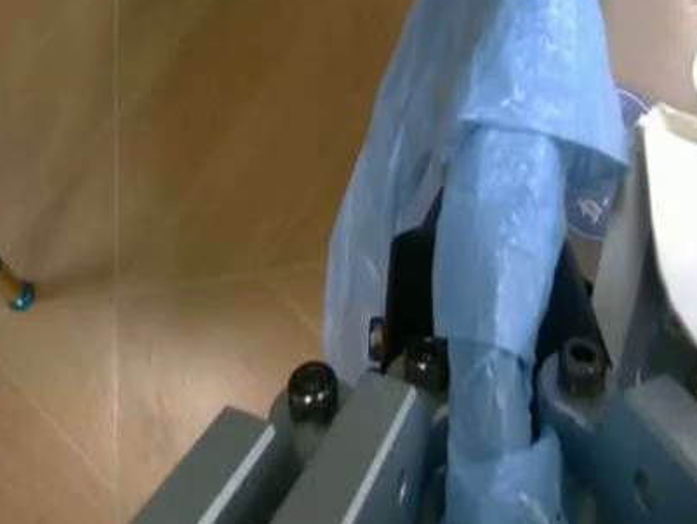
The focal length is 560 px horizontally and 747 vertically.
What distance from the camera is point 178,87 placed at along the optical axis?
0.87 meters

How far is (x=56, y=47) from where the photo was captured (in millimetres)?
871

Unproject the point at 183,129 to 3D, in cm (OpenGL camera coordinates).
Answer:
(-23.7, 14.5, -85.6)

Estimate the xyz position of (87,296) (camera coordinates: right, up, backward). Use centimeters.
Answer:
(-34.5, -3.3, -81.4)

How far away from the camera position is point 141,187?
84.1 centimetres

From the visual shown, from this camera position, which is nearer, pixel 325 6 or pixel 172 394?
pixel 172 394

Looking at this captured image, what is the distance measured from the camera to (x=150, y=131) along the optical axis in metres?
0.85

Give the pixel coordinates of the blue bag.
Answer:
[506, 110]

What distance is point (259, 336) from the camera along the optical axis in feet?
2.67

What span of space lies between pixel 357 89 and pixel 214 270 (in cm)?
29.2

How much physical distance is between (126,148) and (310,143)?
25.9 centimetres

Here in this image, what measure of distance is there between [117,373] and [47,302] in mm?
118

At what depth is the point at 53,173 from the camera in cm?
84.0

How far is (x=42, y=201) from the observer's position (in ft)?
2.73

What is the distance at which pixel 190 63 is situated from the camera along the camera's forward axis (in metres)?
0.88

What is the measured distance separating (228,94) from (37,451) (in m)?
0.43
